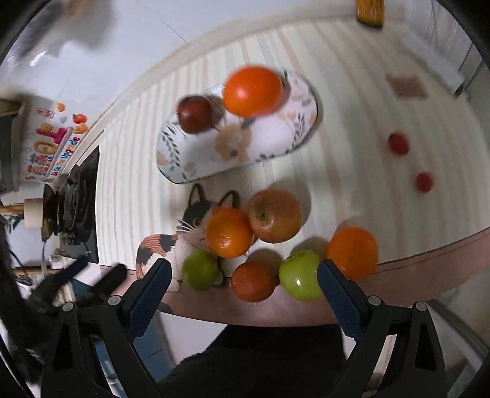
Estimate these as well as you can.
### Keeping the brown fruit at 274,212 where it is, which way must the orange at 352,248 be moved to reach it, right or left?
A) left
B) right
A

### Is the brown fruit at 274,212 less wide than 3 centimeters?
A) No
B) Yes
A

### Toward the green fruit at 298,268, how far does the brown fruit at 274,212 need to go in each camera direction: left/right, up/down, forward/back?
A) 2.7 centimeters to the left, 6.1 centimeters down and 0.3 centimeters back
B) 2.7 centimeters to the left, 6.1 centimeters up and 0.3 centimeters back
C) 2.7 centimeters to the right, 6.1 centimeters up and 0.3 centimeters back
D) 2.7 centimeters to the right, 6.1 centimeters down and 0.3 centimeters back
D

